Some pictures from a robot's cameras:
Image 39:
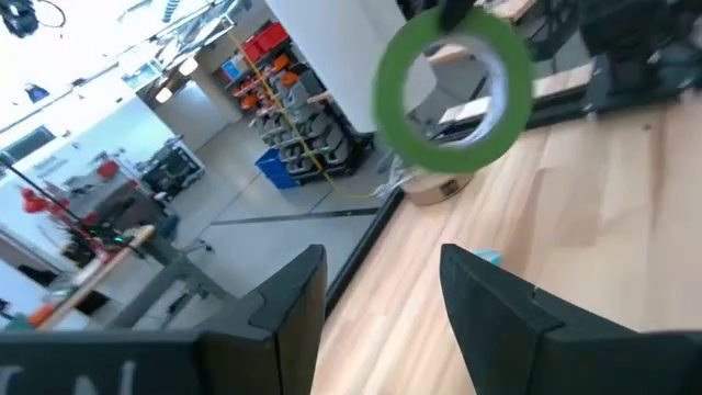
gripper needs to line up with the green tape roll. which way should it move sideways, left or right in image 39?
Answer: right
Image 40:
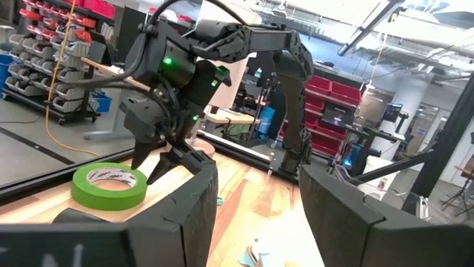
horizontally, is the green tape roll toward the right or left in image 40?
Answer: left
